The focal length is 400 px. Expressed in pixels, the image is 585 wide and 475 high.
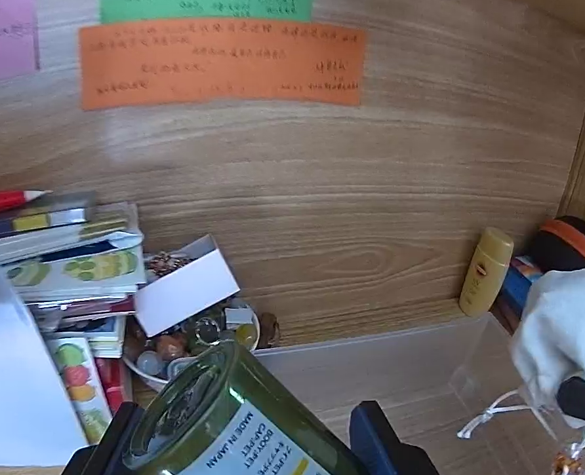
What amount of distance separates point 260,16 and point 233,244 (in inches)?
7.28

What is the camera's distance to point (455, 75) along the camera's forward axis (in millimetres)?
328

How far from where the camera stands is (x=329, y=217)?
35.6cm

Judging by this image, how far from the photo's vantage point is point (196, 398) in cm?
7.2

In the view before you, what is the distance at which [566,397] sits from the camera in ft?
0.440

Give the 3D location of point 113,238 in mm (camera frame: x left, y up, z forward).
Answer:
(108, 2, 228)

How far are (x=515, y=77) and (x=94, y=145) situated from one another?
1.285 ft

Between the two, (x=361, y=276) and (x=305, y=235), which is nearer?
(x=305, y=235)

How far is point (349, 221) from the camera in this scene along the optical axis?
364 mm

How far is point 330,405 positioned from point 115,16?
325 millimetres

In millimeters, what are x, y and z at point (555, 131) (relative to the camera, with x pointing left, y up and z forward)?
(-312, 139, 395)

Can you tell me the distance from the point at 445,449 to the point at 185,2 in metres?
0.378

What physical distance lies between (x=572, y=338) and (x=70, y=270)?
0.829ft

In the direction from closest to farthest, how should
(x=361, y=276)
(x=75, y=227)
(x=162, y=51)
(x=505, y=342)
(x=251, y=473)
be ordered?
(x=251, y=473)
(x=75, y=227)
(x=162, y=51)
(x=505, y=342)
(x=361, y=276)

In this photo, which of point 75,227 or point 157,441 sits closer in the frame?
point 157,441

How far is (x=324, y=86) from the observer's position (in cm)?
29.9

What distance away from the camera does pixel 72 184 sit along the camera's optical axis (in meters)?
0.267

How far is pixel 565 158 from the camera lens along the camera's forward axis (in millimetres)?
417

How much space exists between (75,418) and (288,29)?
0.303m

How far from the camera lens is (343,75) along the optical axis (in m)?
0.299

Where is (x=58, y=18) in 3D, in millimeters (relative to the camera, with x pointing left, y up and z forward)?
(147, 156, 208)

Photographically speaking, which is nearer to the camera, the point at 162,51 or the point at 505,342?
the point at 162,51

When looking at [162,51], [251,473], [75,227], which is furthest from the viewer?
[162,51]
